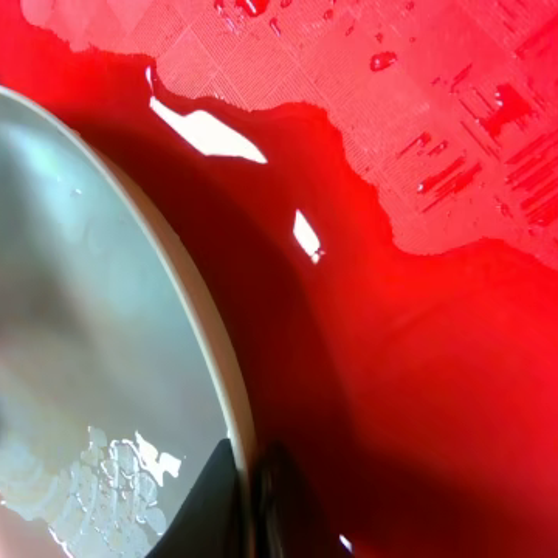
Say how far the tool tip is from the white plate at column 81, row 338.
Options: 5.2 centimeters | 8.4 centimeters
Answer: 5.2 centimeters
